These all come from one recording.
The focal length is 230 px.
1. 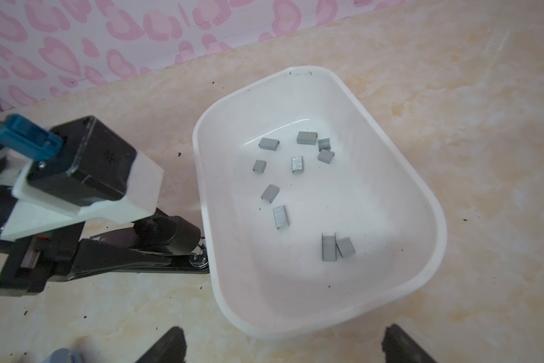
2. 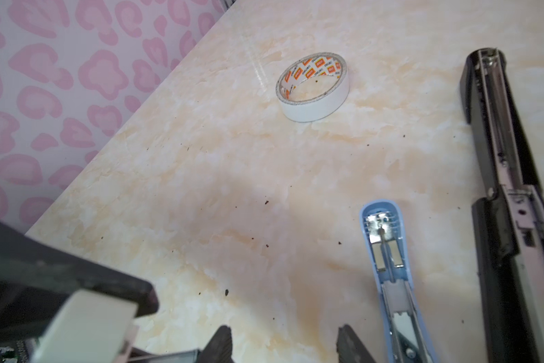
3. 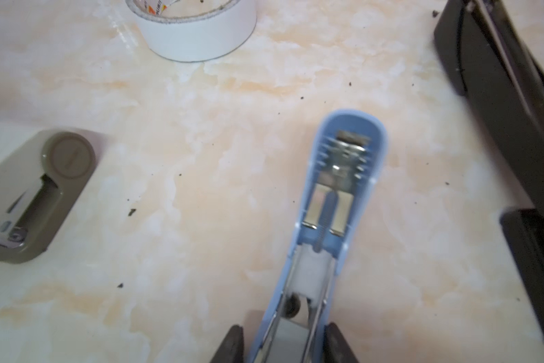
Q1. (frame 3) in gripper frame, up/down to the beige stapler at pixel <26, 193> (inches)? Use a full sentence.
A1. To bring the jaws onto the beige stapler at pixel <26, 193> vertically in the wrist view, the gripper should travel 1.7 inches up.

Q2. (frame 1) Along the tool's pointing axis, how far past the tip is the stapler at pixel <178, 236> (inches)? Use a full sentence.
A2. Along where the gripper points, the separation between its tips and the stapler at pixel <178, 236> is 3.8 inches.

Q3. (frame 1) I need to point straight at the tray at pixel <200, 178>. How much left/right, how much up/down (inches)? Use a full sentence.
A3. The in-plane displacement between the gripper axis and the tray at pixel <200, 178> amounts to 2.8 inches to the left and 0.6 inches up.

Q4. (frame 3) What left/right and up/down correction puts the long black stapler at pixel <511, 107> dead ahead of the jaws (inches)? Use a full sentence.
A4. The end effector points straight at the long black stapler at pixel <511, 107> after shifting 4.5 inches to the right and 3.1 inches up.

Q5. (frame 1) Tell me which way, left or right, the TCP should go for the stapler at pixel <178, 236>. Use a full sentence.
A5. Relative to the end effector, the stapler at pixel <178, 236> falls on the left.

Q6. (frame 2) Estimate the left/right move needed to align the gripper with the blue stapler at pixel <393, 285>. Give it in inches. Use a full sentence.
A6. Taken left-right from the claw, the blue stapler at pixel <393, 285> is located 3.1 inches to the right.

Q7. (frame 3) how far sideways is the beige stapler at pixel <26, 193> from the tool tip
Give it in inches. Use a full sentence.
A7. Centering the tool tip on the beige stapler at pixel <26, 193> calls for a sideways translation of 4.8 inches to the left.

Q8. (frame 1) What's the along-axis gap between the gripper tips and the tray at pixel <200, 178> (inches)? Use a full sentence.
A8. Along the gripper's pointing direction, the tray at pixel <200, 178> lies ahead of the fingertips by 5.4 inches.

